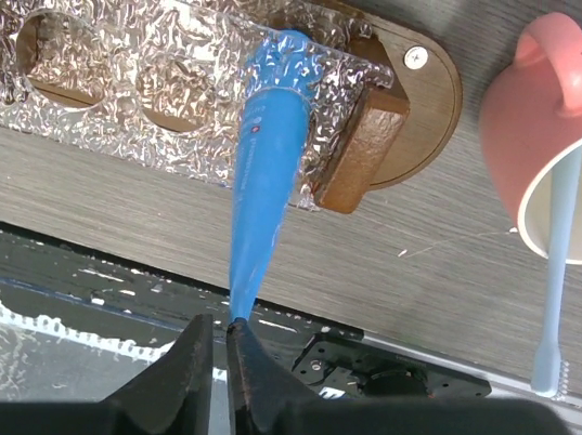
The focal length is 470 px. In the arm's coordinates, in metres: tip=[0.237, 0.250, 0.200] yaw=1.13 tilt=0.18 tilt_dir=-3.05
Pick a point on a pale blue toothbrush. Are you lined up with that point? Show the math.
Pale blue toothbrush: pixel (548, 372)
Spot straight below the gripper: (237, 168)
Error right in the image ≈ 0.146 m
Error up in the image ≈ -0.061 m
Image right, in the arm's axes = (cos(yaw), sin(yaw)) = (cos(1.13), sin(1.13)) = (0.427, 0.904)
Image up, in the arm's axes = (-sin(yaw), cos(yaw)) = (-0.904, 0.427)
Move = error right × image right + error up × image up = 0.146 × (0.427, 0.904) + (-0.061) × (-0.904, 0.427) = (0.117, 0.106) m
Goal = tip + move = (0.237, 0.250) + (0.117, 0.106) = (0.354, 0.356) m
Distance to move = √(0.117² + 0.106²) = 0.158 m
Lined up (within 0.02 m)? 0.158 ≥ 0.02, so no
